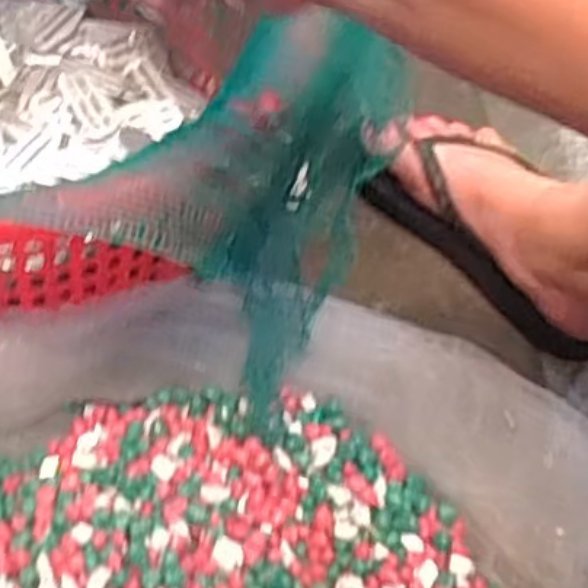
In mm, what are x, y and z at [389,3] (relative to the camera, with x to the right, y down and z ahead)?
(33, -103, 319)

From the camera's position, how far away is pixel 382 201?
67.7 cm

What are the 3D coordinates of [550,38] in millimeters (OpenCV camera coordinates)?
(83, -85, 307)

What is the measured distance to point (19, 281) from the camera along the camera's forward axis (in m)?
0.50

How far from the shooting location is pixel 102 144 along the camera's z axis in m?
0.62

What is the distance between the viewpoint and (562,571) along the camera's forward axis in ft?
1.69

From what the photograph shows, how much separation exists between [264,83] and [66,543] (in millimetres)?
272

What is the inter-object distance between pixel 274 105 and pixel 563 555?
28.2 cm

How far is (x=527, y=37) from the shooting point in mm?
309

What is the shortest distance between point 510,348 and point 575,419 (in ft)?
0.27

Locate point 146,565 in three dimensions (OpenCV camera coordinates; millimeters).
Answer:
(-82, 147, 492)

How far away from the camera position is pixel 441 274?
0.67m

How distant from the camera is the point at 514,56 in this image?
31.4cm

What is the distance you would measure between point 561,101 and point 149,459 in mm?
324

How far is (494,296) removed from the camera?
665 millimetres

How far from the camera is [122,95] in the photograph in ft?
2.15
